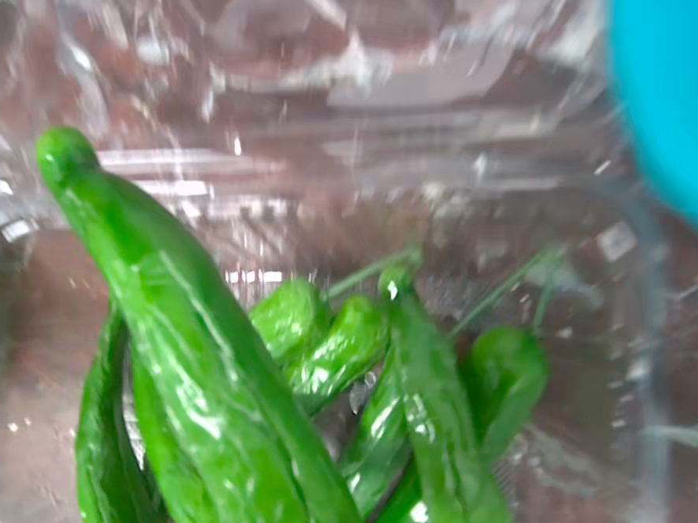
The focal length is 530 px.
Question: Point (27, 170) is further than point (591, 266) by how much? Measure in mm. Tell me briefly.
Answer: About 26 millimetres.

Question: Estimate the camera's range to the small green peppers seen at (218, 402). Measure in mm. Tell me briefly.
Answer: About 77 millimetres from the camera.

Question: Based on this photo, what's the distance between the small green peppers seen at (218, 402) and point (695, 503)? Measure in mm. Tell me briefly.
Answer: Around 156 millimetres.

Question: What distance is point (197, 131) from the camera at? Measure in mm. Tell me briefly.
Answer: Roughly 189 millimetres from the viewpoint.

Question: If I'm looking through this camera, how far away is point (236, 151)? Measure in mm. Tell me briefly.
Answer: 187 millimetres or so.

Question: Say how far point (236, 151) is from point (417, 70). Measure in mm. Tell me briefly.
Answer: Just about 66 millimetres.

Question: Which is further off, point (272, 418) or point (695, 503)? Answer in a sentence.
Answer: I think point (695, 503).

